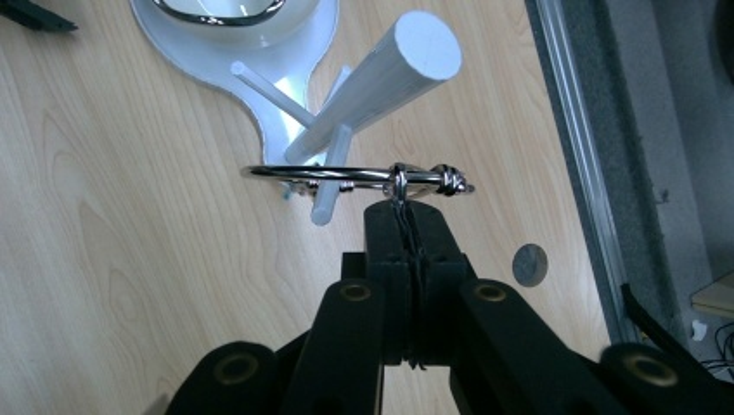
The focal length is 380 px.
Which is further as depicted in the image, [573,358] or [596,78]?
[596,78]

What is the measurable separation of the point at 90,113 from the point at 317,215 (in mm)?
281

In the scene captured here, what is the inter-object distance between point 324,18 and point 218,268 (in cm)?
23.9

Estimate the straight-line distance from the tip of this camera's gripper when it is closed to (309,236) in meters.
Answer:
0.24

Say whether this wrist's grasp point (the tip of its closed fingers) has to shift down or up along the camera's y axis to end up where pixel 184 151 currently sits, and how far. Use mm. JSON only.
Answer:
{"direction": "up", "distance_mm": 53}

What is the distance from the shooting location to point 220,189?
0.32 meters

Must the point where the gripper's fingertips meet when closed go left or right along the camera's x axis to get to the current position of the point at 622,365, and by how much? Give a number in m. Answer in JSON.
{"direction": "right", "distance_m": 0.029}

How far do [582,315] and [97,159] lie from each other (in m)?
0.52

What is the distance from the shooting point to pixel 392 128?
1.200 feet

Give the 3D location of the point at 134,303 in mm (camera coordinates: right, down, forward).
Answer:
(-185, 77, 298)

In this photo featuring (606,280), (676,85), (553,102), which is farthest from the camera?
(676,85)

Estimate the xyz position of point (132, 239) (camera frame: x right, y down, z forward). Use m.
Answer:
(-0.186, 0.026, 0.298)

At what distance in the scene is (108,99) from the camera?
294 mm

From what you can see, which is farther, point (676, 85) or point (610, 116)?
point (676, 85)

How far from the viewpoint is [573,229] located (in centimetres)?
43.6

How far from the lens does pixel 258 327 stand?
33.0cm

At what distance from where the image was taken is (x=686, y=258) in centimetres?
132.3

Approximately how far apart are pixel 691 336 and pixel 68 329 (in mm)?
1783

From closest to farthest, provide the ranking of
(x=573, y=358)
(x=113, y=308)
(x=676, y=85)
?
1. (x=573, y=358)
2. (x=113, y=308)
3. (x=676, y=85)

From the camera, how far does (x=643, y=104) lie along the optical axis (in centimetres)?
124.3

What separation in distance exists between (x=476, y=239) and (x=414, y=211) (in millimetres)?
309

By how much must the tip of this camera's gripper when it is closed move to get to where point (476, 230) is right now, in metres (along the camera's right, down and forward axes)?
(0.108, 0.019, 0.284)

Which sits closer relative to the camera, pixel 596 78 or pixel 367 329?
pixel 367 329

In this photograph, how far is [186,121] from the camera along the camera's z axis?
1.019ft

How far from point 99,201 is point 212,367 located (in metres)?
0.30

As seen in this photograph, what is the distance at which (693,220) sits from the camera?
52.51 inches

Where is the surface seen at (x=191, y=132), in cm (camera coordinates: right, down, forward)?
(-14.5, -6.2, 31.1)
